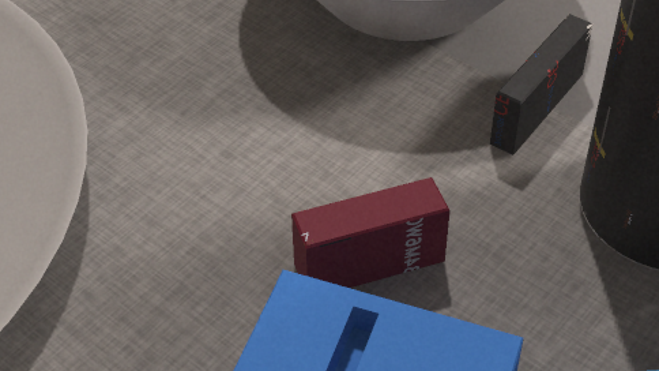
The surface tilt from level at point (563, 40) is 1 deg.
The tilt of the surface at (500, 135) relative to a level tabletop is 90 deg.
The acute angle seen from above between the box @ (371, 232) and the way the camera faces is 72 deg.
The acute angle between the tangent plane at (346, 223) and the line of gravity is 90 deg.
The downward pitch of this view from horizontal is 48 deg.
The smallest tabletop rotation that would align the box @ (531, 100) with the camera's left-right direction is 54 deg.
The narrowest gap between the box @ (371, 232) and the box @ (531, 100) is 5.1 centimeters.
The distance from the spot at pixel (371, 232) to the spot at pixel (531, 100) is 9.4 centimeters.
